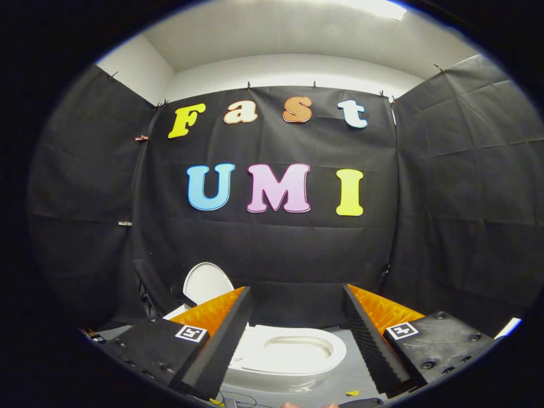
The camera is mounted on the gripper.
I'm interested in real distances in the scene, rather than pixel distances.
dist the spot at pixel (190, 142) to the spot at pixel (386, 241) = 60.2 inches
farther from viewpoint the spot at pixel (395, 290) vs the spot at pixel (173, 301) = the spot at pixel (173, 301)
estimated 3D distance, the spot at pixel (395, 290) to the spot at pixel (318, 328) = 23.6 inches
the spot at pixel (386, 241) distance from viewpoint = 38.2 inches
